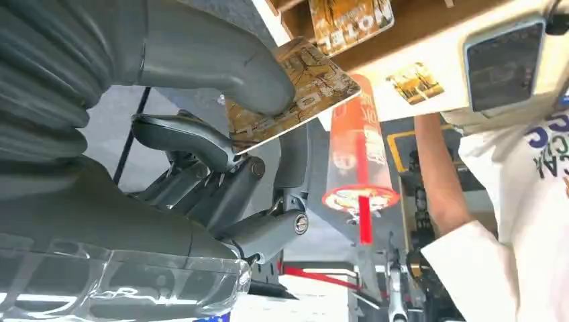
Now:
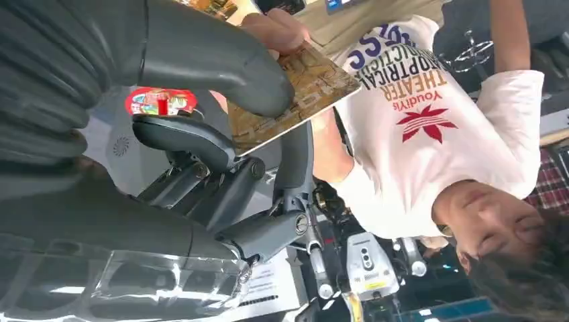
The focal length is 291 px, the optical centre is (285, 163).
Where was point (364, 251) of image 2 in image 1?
out of view
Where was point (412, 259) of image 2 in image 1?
out of view
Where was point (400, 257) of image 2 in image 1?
out of view
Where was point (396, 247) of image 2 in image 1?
out of view
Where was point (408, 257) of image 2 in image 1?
out of view
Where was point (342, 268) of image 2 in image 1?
out of view
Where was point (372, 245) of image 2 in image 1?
out of view
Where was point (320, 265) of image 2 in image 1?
out of view
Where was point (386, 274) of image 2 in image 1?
out of view
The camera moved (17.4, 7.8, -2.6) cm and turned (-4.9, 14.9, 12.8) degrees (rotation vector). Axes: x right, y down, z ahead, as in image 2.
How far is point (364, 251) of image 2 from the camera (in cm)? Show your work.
Same point in image 1: out of view, so can't triangulate
Estimated depth ≈ 168.8 cm
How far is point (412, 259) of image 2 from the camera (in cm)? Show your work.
Same point in image 1: out of view, so can't triangulate
Estimated depth ≈ 172.0 cm
